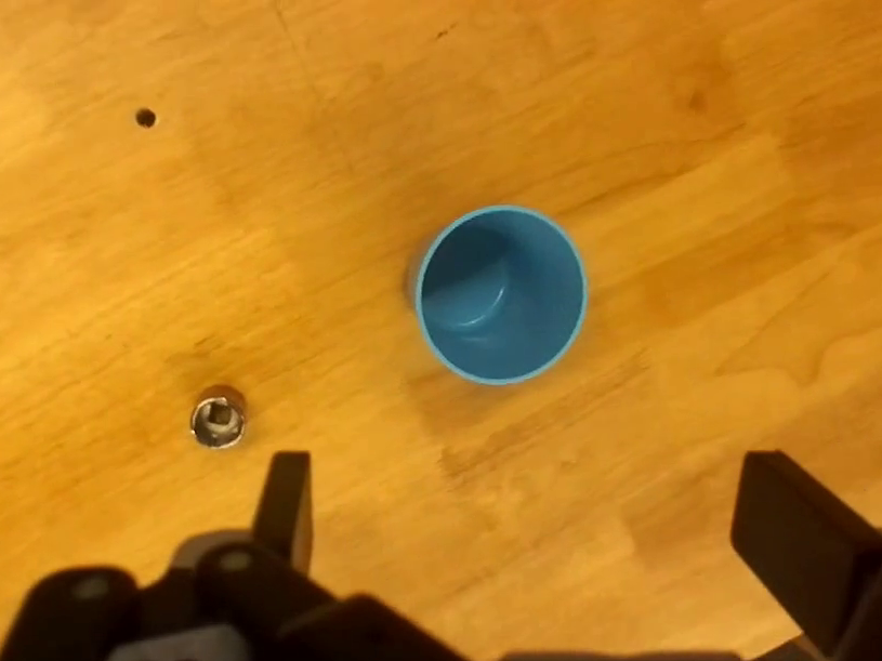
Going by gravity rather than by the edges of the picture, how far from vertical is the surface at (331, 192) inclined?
90 deg
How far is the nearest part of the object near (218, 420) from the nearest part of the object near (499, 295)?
10cm
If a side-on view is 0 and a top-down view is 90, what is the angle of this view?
76 deg
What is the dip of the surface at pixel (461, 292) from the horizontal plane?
3 deg
